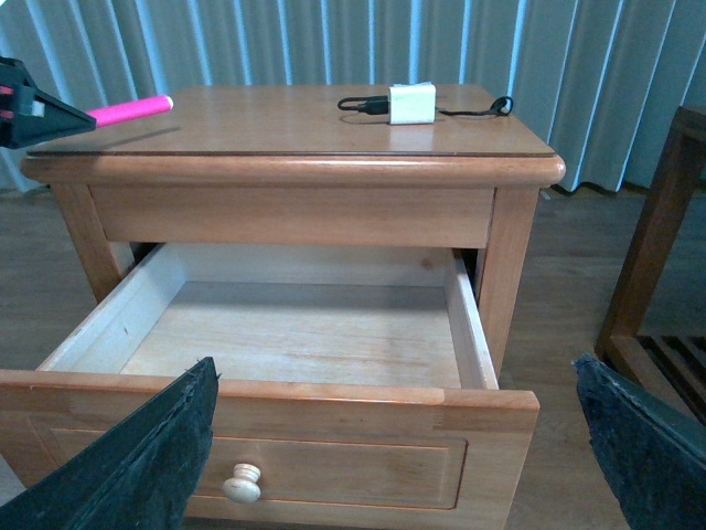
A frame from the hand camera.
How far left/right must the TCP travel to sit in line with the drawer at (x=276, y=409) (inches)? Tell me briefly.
2.1 inches to the left or so.
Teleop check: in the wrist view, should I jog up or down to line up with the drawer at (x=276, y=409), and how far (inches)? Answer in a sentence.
Go 5.2 inches down.
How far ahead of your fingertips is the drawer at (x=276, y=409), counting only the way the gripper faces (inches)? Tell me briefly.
Estimated 4.3 inches.
